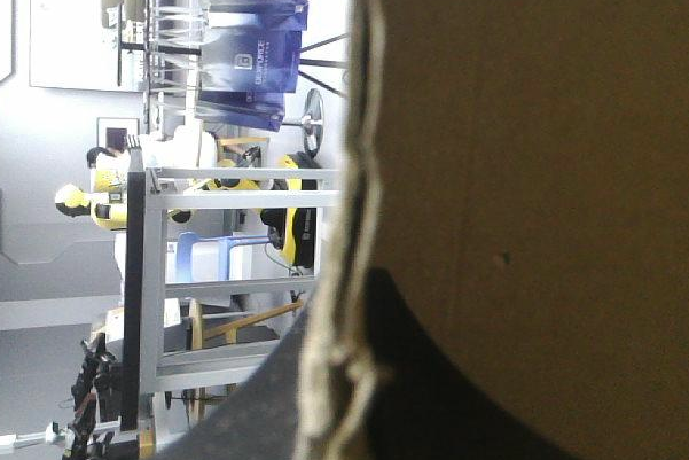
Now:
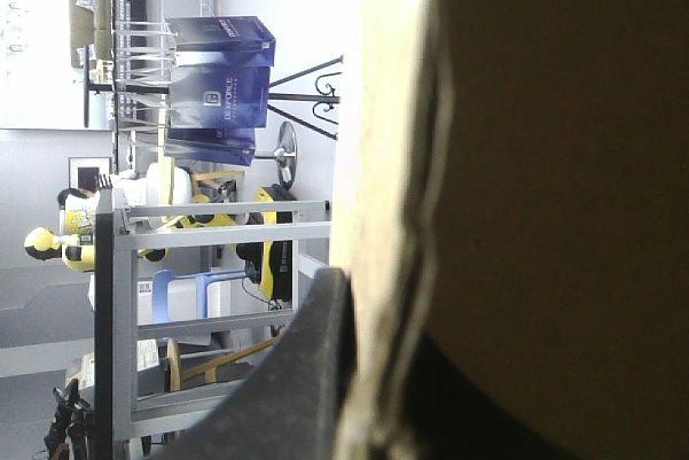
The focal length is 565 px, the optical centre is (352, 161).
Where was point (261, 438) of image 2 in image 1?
on the gripper
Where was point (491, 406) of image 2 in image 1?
on the gripper
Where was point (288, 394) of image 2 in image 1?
on the gripper
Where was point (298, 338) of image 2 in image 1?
on the gripper
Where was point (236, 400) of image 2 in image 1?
on the gripper
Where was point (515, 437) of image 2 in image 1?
on the gripper
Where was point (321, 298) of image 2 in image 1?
on the gripper
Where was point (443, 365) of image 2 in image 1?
on the gripper
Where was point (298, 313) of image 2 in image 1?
on the gripper
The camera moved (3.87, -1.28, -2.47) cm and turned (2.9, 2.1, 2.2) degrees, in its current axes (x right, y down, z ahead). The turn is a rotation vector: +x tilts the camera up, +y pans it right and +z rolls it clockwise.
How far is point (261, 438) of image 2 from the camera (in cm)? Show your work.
Same point in image 1: it moves with the camera, so can't triangulate
Depth ≈ 6.2 cm
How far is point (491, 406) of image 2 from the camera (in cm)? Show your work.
Same point in image 1: it moves with the camera, so can't triangulate
Depth ≈ 7.0 cm
